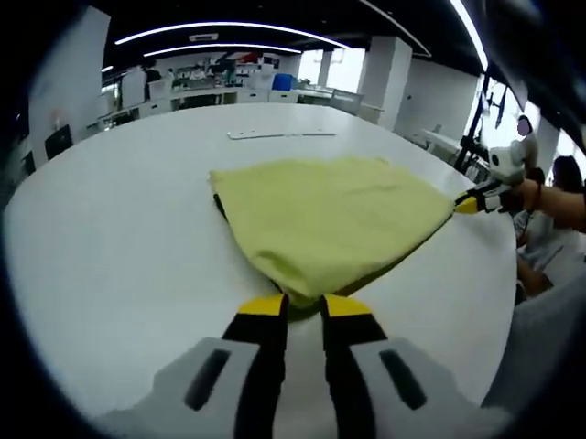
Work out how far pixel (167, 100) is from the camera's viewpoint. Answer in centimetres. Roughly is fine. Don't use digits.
one hundred forty-one centimetres
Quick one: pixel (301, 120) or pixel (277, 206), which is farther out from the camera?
pixel (301, 120)
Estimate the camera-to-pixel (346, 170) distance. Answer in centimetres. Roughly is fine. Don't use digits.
thirty-two centimetres
